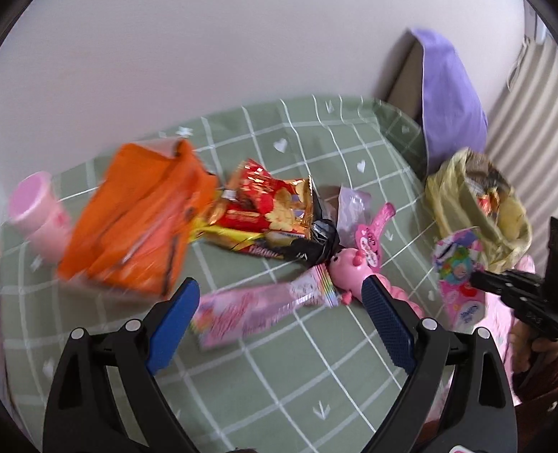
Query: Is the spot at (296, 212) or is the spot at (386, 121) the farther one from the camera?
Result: The spot at (386, 121)
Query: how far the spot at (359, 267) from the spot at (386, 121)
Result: Around 31 centimeters
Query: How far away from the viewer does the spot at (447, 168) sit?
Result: Around 27 centimeters
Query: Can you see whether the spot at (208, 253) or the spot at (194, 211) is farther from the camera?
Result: The spot at (208, 253)
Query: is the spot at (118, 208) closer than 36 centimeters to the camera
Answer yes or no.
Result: Yes
